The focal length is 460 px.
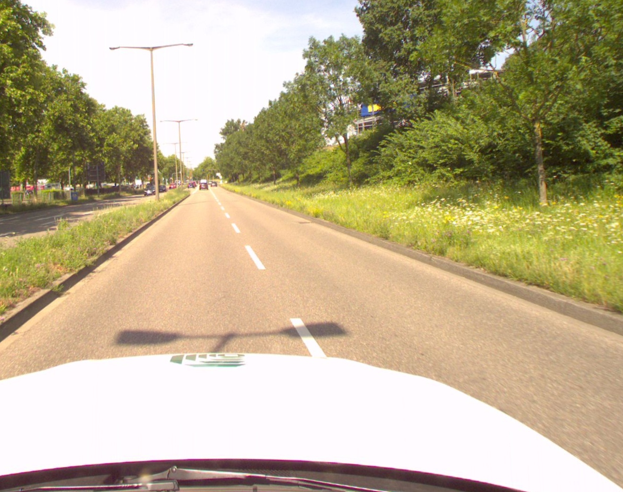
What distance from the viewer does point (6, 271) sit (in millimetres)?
5842

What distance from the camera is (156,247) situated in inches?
411

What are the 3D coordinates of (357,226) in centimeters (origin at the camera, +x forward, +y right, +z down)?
(1350, 113, -57)

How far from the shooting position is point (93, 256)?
24.9ft

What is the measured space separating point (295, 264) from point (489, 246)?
3.09 metres

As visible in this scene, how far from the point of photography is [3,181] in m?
28.4

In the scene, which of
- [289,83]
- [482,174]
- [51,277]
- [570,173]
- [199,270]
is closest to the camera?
[51,277]

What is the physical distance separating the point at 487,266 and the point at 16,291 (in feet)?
21.4

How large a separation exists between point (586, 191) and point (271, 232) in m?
8.58

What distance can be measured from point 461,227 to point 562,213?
4094 mm

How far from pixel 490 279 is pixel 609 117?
11.5 m

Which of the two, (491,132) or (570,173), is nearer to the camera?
(570,173)

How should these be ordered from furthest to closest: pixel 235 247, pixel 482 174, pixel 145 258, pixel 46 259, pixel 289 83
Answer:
1. pixel 289 83
2. pixel 482 174
3. pixel 235 247
4. pixel 145 258
5. pixel 46 259

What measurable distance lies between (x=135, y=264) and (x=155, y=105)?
21.3 m

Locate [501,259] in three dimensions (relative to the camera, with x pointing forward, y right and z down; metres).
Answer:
(7.48, 2.57, 0.13)

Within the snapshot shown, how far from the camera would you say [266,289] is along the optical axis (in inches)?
259

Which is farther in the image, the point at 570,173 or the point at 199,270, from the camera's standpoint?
the point at 570,173

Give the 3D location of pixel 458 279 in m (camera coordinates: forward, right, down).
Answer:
(7.64, 2.04, 0.45)

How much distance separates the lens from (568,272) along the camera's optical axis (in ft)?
21.0

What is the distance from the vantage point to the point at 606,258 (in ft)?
23.2

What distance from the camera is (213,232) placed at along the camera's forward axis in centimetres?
1356

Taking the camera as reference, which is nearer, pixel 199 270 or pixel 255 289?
pixel 255 289

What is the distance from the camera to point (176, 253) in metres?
9.49
